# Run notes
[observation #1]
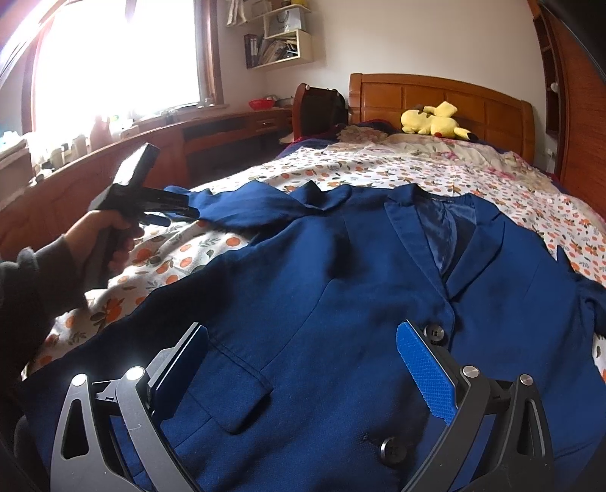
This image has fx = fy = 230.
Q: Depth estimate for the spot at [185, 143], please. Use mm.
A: 1011 mm
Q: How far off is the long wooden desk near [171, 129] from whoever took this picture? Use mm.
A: 904 mm
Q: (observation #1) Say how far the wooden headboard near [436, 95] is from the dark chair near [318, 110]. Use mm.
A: 911 mm
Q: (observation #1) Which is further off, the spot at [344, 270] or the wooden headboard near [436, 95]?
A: the wooden headboard near [436, 95]
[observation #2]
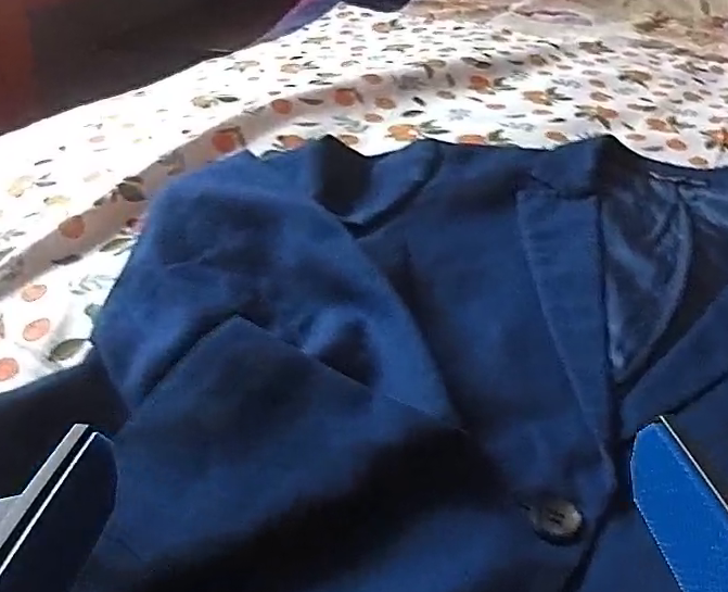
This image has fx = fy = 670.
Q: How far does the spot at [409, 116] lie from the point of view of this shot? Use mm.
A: 636 mm
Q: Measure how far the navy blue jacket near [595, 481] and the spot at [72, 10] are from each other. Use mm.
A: 1381 mm
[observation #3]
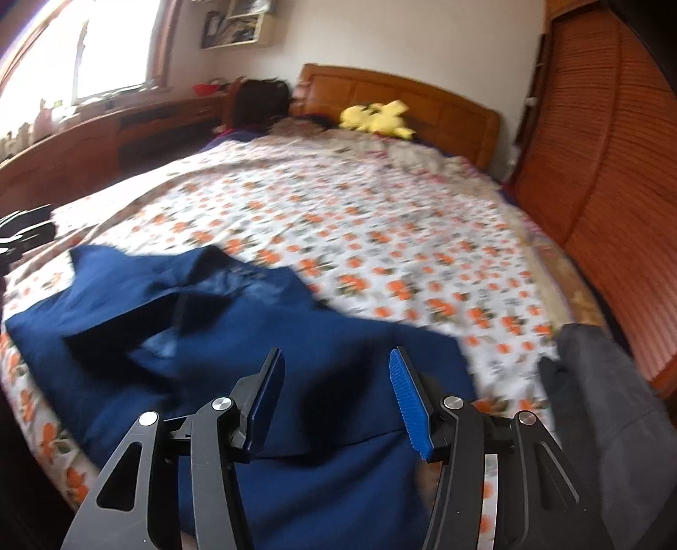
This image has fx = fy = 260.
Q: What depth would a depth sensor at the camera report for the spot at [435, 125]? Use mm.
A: 1437 mm
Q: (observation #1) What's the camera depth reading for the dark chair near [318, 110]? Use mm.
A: 1165 mm
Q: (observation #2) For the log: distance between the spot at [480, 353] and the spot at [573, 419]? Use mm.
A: 66 mm
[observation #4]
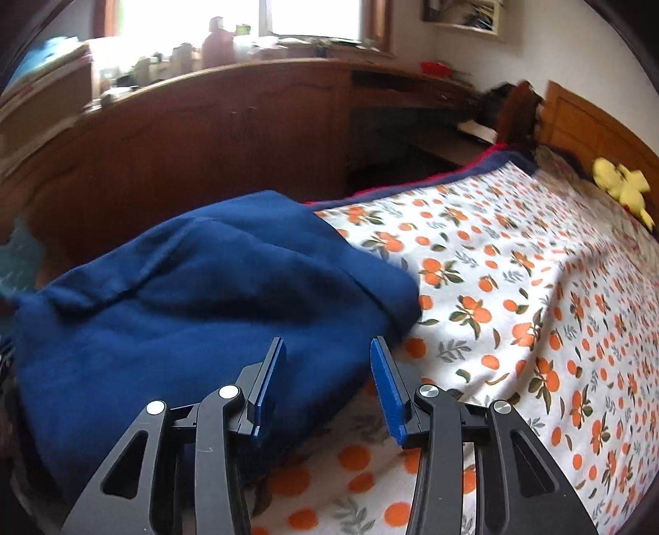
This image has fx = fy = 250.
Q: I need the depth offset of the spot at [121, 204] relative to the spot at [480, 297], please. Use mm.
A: 233 mm
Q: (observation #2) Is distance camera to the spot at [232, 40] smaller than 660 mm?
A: no
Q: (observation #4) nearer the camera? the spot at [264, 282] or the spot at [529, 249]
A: the spot at [264, 282]
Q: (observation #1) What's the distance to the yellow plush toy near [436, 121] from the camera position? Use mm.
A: 1122 mm
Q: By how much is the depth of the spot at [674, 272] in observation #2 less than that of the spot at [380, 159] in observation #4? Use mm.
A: 659 mm
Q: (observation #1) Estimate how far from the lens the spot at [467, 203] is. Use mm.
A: 379 mm
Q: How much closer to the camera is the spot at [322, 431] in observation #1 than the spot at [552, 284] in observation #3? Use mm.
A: 324 mm
